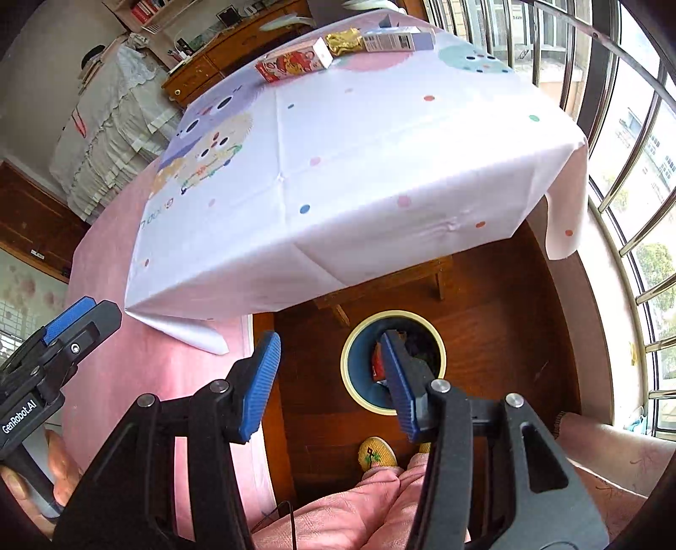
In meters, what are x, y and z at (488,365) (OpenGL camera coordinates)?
(0.499, -0.310, -0.666)

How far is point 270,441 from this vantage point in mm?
715

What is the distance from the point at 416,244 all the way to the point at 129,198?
4.419 feet

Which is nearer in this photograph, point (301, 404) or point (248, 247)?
point (248, 247)

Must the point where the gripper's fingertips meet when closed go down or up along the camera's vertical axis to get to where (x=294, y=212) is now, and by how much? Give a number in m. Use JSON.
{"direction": "up", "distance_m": 0.090}

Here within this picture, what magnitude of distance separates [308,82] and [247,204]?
0.25m

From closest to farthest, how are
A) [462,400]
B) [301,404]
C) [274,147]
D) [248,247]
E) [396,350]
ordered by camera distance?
[462,400]
[396,350]
[248,247]
[274,147]
[301,404]

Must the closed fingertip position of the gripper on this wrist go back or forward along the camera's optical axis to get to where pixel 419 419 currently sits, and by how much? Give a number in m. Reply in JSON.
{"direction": "back", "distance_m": 0.066}

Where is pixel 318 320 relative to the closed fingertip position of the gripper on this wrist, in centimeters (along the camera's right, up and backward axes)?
(-4.8, -16.4, -84.0)

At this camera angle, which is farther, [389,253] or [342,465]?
[342,465]

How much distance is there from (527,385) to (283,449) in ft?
2.83

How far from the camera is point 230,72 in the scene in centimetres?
116.4

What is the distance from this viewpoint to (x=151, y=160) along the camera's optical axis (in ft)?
4.75

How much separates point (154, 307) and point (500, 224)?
48.0cm

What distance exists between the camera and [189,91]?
1.19 meters

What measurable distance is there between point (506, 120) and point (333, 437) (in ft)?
3.19

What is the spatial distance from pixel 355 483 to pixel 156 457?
0.96 m

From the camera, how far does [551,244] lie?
30.0 cm

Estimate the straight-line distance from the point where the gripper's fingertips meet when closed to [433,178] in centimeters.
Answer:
15.9

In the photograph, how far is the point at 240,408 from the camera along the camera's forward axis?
6.7 centimetres

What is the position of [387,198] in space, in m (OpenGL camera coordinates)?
(0.048, 0.058, -0.212)

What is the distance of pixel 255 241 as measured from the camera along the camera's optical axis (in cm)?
25.6

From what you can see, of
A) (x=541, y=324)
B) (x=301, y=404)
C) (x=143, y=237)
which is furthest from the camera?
(x=301, y=404)

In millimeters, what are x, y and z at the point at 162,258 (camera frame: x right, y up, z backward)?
(-254, 13, -332)

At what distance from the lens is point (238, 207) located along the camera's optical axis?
0.949 ft

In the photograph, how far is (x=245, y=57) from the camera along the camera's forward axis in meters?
1.09

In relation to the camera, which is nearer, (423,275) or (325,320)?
(423,275)
